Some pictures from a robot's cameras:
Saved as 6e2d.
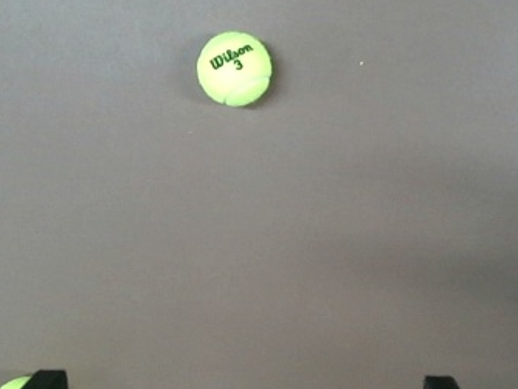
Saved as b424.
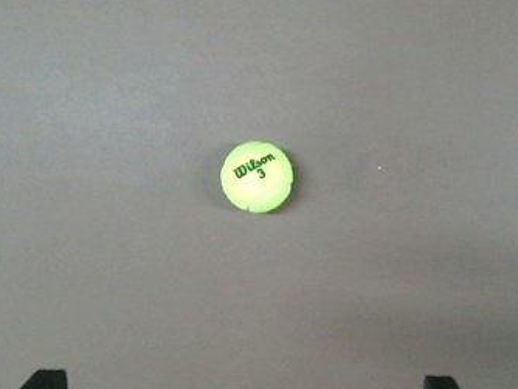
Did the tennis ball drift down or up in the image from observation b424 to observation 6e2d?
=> up
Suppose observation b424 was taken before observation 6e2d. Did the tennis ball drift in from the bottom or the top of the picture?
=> the bottom
